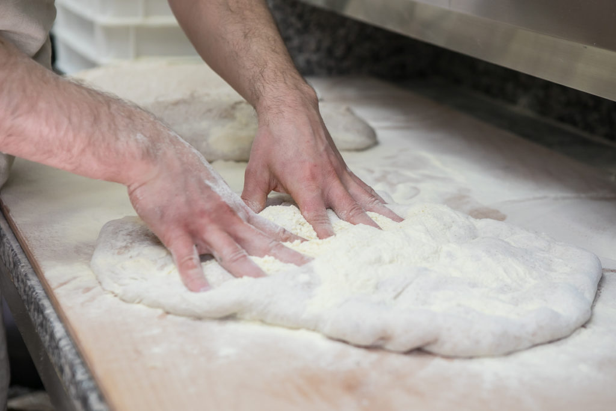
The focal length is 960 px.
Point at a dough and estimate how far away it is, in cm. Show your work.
Location: (379, 281)
Edge pixels: (95, 271), (594, 289)
Span in the image = sqrt((594 - 95)**2 + (289 - 271)**2) = 499 px
Real span ~ 50.0 cm
Depth = focal length * real span / span in the image = 960 * 50.0 / 499 = 96.2 cm
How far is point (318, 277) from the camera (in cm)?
96.2
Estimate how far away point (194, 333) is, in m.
0.915
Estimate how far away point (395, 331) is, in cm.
89.0
